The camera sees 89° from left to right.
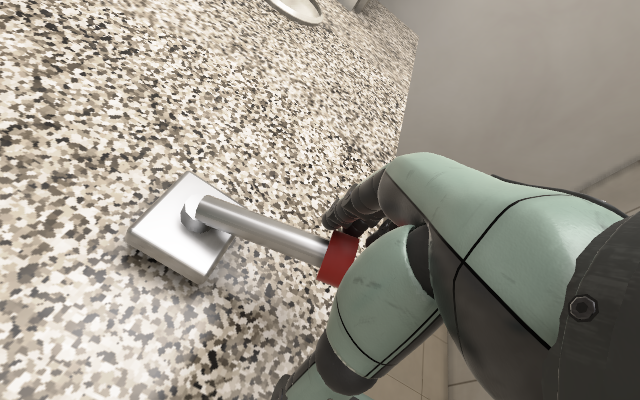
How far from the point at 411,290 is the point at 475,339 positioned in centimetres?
2.2

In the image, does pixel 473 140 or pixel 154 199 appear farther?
pixel 473 140

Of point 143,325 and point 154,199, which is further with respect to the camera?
point 154,199

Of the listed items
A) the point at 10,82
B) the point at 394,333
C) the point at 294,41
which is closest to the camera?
the point at 394,333

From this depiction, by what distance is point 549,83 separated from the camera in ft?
4.059

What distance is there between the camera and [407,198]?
0.105 m

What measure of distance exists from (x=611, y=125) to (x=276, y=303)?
159.3 centimetres

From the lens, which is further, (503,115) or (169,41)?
(503,115)

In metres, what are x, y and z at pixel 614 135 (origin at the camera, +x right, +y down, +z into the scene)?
(1.169, -0.256, 1.289)

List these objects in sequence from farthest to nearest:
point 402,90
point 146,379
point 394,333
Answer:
point 402,90 > point 146,379 > point 394,333

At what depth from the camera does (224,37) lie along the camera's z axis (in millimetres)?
430

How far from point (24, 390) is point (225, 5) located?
495 millimetres

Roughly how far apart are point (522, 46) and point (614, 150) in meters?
0.600

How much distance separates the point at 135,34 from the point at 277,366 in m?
0.355

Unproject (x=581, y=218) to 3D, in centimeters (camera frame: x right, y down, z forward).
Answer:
(4.9, 0.3, 6.1)

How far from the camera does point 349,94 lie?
535 millimetres

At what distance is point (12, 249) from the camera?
0.191 m

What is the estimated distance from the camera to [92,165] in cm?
24.3

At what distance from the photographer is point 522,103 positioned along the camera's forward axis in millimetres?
1308

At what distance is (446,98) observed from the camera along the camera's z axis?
1377mm

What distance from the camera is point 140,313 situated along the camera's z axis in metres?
0.207

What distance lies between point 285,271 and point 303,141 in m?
0.177

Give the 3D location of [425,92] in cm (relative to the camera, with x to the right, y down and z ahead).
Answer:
(45.0, -45.8, 138.5)
